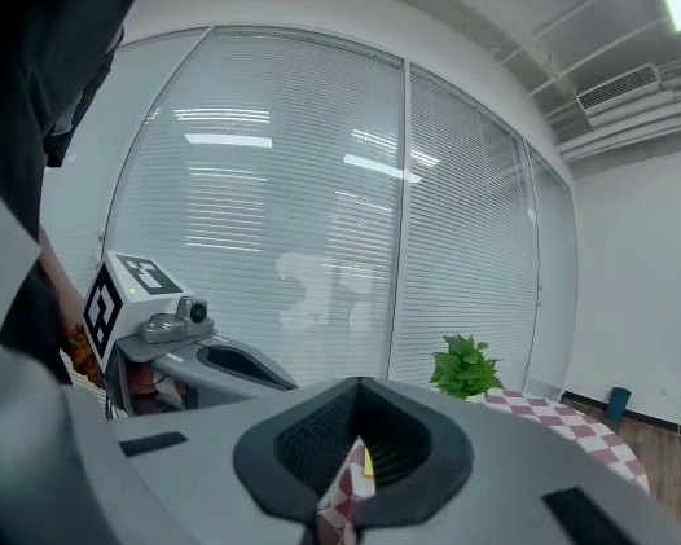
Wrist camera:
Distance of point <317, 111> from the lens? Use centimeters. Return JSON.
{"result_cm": 64.7}
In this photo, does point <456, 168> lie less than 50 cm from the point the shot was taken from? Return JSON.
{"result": false}
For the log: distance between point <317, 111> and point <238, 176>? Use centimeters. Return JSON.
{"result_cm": 38.6}
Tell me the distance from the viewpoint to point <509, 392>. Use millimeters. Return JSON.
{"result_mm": 518}
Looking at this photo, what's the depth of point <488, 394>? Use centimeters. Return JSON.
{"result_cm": 52.8}
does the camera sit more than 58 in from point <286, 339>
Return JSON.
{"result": false}
